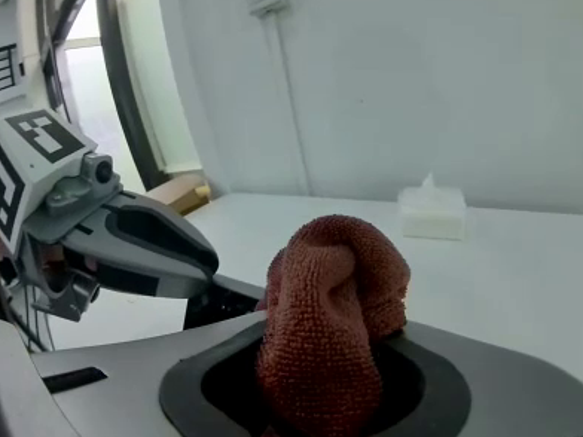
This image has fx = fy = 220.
What's the grasp width for the small white box @ (432, 213)? A rough figure will do. Write numbers in words.
Ten centimetres.
I want to know how far the small white box @ (432, 213) is from the camera. A rough figure will do. Write numbers in words.
Thirty-one centimetres.
How far off is the small white box @ (432, 213) from the rust-red terry cloth @ (339, 278)? A rough figure will do. Write numbers in words.
Twenty-eight centimetres.
